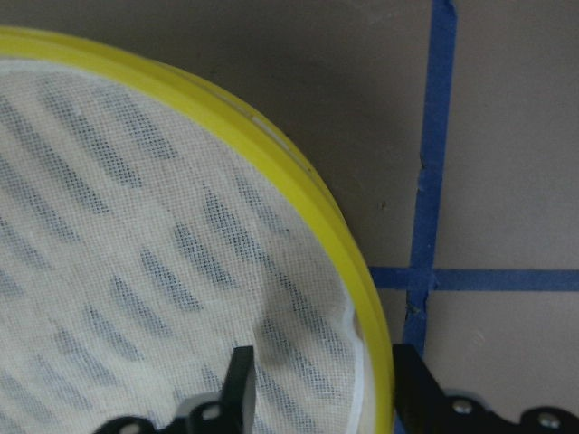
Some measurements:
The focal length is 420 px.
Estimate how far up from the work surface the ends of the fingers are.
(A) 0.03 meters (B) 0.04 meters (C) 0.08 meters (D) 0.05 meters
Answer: A
